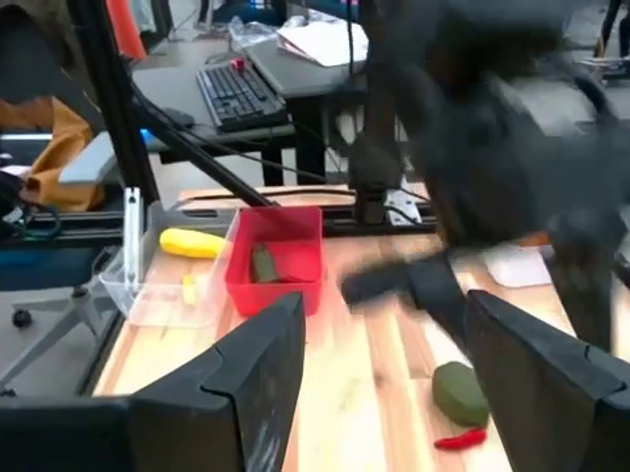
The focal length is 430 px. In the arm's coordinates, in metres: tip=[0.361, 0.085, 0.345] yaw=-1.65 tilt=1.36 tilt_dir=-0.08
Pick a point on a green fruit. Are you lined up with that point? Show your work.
Green fruit: at (460, 399)
Spot straight below the gripper: below the image
Offset right in the image ~ 0.103 m
Offset up in the image ~ 0.197 m
Image right, in the arm's axes = (cos(yaw), sin(yaw)) = (cos(-1.65), sin(-1.65)) = (-0.079, -0.997)
Image up, in the arm's axes = (-sin(yaw), cos(yaw)) = (0.997, -0.079)
Move = offset right * image right + offset up * image up = 0.103 * (-0.079, -0.997) + 0.197 * (0.997, -0.079) = (0.188, -0.118) m
New position = tip + move = (0.361, 0.085) + (0.188, -0.118) = (0.549, -0.033) m
Distance to move = sqrt(0.188**2 + (-0.118)**2) = 0.222 m
Lined up (within 0.02 m)? 0.222 >= 0.02, so no
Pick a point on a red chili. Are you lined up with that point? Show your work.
Red chili: at (474, 438)
Spot straight below the gripper: below the image
Offset right in the image ~ 0.117 m
Offset up in the image ~ 0.174 m
Image right, in the arm's axes = (cos(yaw), sin(yaw)) = (cos(-1.65), sin(-1.65)) = (-0.079, -0.997)
Image up, in the arm's axes = (-sin(yaw), cos(yaw)) = (0.997, -0.079)
Move = offset right * image right + offset up * image up = 0.117 * (-0.079, -0.997) + 0.174 * (0.997, -0.079) = (0.164, -0.130) m
New position = tip + move = (0.361, 0.085) + (0.164, -0.130) = (0.525, -0.045) m
Distance to move = sqrt(0.164**2 + (-0.130)**2) = 0.209 m
Lined up (within 0.02 m)? 0.209 >= 0.02, so no
